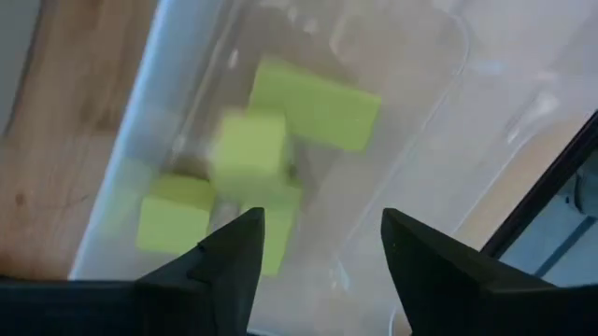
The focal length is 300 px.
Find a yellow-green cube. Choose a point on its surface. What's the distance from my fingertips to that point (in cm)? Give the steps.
Where the fingertips would meet: pixel (329, 223), depth ≈ 11.0 cm
Yellow-green cube: pixel (177, 204), depth ≈ 14.0 cm
Forward = object depth - fingertip depth = 14.0 - 11.0 = 3.0 cm
Right of the fingertips ≈ -6.7 cm
Down from the fingertips ≈ -0.3 cm
Total distance = √(forward² + right² + down²) = √(3.0² + (-6.7)² + (-0.3)²) = 7.3 cm
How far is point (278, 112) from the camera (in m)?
0.130
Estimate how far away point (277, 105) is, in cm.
13.0
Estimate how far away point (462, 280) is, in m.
0.065
